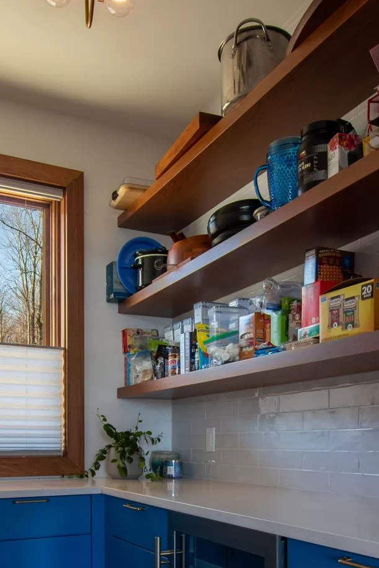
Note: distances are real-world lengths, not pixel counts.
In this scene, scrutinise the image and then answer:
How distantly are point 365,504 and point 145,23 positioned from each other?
2.03m

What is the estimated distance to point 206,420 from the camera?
2.92 m

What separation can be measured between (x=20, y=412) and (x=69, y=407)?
0.25m

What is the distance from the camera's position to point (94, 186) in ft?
11.0

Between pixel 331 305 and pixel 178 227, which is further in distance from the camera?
pixel 178 227

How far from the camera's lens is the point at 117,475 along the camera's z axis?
2.93 m

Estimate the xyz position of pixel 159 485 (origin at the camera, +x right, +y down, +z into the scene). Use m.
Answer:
(-0.13, 0.87, 2.50)

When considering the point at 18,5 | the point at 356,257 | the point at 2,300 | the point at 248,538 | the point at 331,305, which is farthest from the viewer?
the point at 2,300

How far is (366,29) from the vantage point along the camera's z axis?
1716 millimetres

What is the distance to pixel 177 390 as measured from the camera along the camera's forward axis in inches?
109

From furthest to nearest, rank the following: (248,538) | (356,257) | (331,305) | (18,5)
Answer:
(18,5)
(356,257)
(331,305)
(248,538)

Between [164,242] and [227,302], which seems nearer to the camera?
[227,302]

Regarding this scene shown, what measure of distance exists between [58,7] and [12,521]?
189 cm

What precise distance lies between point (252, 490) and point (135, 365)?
1143 millimetres

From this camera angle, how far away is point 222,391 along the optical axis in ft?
9.10

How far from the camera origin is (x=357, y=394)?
6.43 feet

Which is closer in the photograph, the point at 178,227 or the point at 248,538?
the point at 248,538

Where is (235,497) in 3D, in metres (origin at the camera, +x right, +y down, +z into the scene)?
(0.15, 0.70, 1.90)

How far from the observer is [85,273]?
10.6 feet

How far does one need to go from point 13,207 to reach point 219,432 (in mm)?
1591

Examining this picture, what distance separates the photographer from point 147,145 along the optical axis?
357 centimetres

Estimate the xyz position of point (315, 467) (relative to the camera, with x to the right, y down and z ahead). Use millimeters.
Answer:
(451, 658, 2106)

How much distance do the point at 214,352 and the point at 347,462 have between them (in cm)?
70
